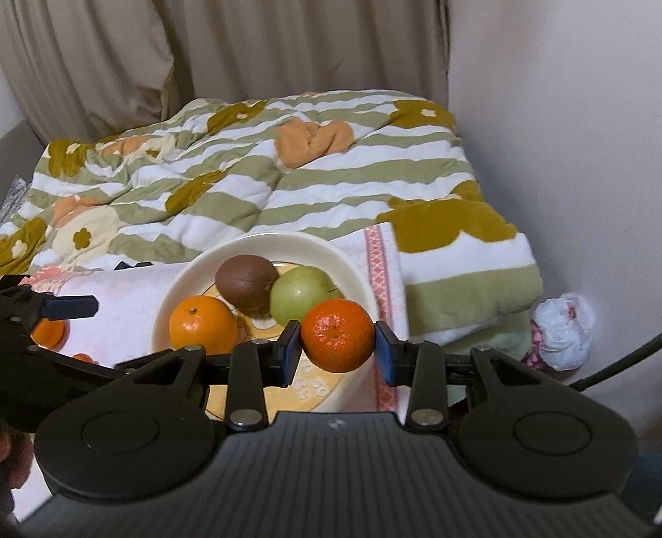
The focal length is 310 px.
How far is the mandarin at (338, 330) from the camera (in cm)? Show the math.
True size ≈ 3.2 cm
Endpoints: (338, 298), (338, 372)
Size in pixels = 372 - 298 = 74 px
Depth = focal length × true size / size in pixels = 310 × 3.2 / 74 = 13.4 cm
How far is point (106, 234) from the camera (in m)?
0.672
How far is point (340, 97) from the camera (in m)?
1.039
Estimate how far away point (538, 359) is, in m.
0.518
